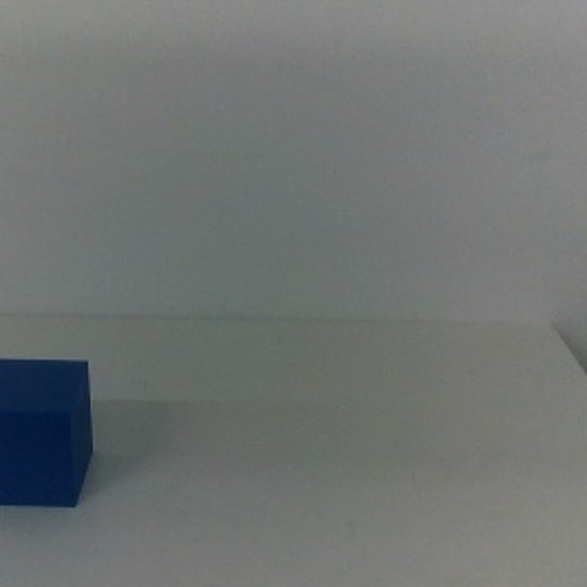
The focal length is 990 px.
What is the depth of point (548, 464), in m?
0.499
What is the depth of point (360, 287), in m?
0.649
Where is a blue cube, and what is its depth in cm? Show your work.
Position in the image: (25, 402)
Opposite edges: (24, 360), (24, 504)
Size in the image = 504 - 360 = 144 px
Actual size: about 6.8 cm
Depth = focal length * actual size / size in the image = 990 * 6.8 / 144 = 46.8 cm
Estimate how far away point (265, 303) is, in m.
0.654
